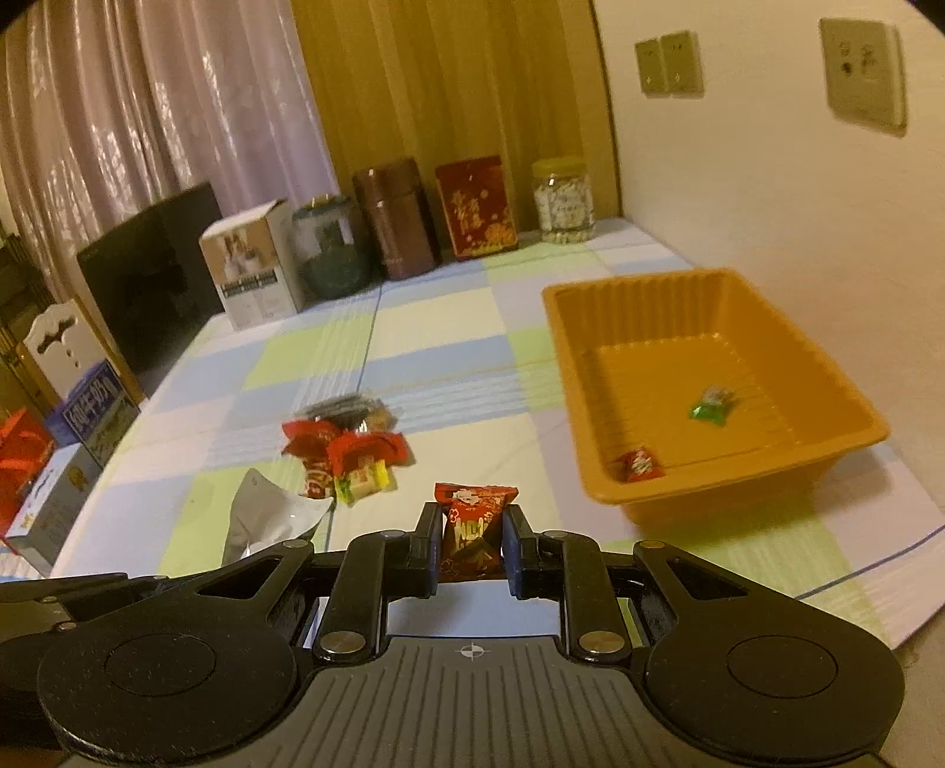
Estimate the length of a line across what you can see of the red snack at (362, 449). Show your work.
Physical size ≈ 6.9 cm
Edges: (328, 457), (406, 441)
Size in pixels = √((406 - 328)² + (457 - 441)²) = 80 px
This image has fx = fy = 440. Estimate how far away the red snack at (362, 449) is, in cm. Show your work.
Depth = focal length · physical size / size in pixels = 440 · 6.9 / 80 = 38.0 cm
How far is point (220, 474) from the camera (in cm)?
40.3
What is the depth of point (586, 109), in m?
0.63
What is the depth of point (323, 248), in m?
0.66
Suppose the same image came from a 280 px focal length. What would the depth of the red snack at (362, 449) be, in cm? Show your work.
Depth = focal length · physical size / size in pixels = 280 · 6.9 / 80 = 24.1 cm
